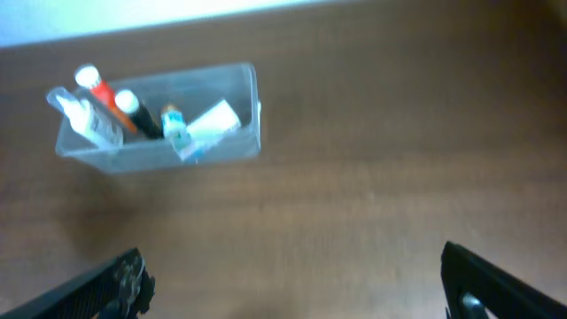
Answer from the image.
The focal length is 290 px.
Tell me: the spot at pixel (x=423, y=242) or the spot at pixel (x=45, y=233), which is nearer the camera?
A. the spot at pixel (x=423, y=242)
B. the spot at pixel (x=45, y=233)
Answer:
A.
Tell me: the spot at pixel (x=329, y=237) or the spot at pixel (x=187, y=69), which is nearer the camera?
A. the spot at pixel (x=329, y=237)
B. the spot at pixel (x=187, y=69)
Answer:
A.
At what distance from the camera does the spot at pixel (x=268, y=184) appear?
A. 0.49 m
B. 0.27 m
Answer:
A.
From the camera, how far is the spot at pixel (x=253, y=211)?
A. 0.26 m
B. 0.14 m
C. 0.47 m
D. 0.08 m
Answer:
C.
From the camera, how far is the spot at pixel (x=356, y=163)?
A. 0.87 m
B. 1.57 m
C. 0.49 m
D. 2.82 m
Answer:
C.
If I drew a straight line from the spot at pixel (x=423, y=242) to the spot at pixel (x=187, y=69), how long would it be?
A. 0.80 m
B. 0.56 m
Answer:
B.
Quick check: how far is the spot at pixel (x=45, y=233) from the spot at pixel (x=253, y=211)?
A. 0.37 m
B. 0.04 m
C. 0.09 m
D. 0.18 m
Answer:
A.
